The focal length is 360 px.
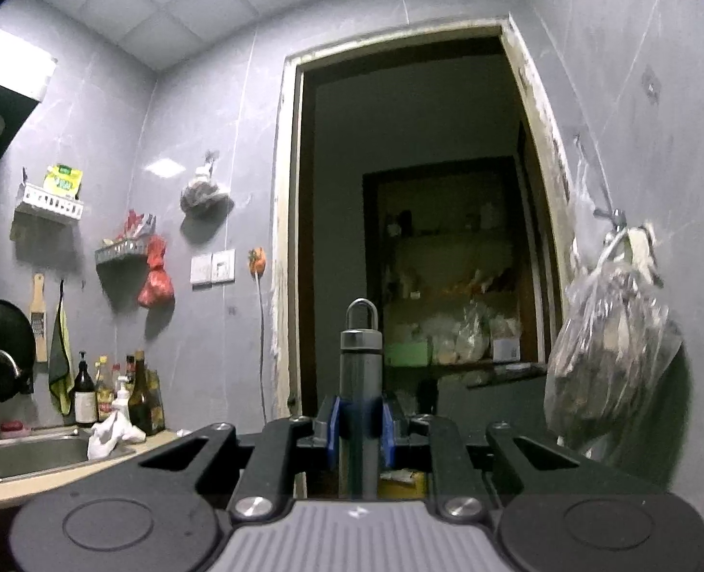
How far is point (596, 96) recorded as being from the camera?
57.6 cm

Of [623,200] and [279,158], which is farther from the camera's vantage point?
[279,158]

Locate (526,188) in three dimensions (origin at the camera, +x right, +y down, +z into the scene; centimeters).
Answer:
(94.9, -55.6, 175.8)

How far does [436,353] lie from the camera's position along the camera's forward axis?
195.6cm

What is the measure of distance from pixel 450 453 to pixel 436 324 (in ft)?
6.495

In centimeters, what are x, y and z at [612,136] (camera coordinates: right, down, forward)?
(53.7, -32.9, 55.5)

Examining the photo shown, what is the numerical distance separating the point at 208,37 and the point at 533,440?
172.5cm

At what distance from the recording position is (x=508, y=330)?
1802 millimetres

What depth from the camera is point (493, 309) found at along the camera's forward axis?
1.877 metres

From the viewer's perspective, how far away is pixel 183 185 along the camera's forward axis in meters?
1.092

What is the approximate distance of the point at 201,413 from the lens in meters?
0.937

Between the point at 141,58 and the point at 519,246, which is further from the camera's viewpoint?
the point at 519,246

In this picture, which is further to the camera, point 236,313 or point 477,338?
point 477,338

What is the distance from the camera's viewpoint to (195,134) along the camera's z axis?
3.675 feet

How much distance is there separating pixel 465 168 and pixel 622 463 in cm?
182.6

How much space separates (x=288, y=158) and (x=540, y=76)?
73.2 centimetres

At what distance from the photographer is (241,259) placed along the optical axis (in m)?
0.953

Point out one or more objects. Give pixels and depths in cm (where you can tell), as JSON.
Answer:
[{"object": "metal bottle", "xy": [360, 382], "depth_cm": 12.1}, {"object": "sink", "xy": [32, 452]}]
